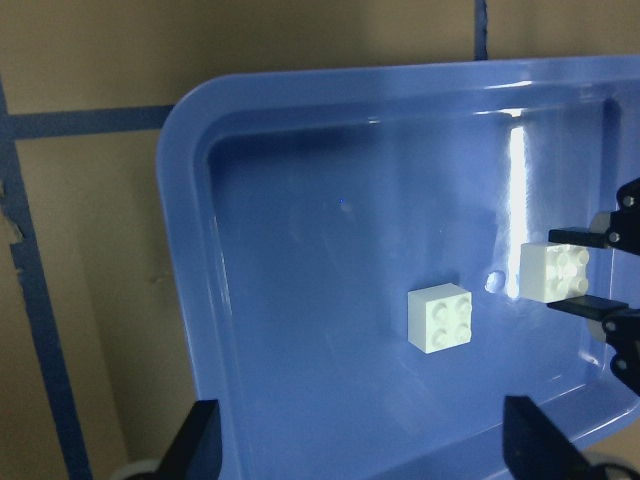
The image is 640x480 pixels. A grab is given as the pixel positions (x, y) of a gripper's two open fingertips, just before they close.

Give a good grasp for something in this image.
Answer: [[429, 269], [436, 358]]

